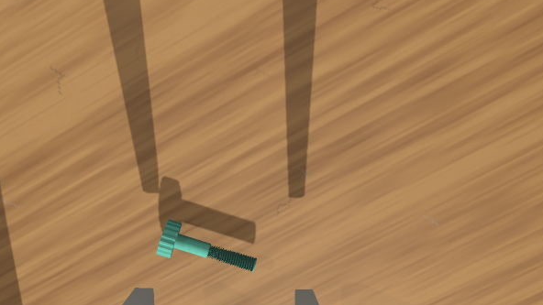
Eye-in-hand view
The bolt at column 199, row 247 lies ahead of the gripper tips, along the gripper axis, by 1.0 cm.
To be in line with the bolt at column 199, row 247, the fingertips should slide 0.7 cm to the left.
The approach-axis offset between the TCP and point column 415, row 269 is 1.6 cm.
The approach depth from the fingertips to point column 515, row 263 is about 1.6 cm.
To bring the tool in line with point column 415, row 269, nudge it right.
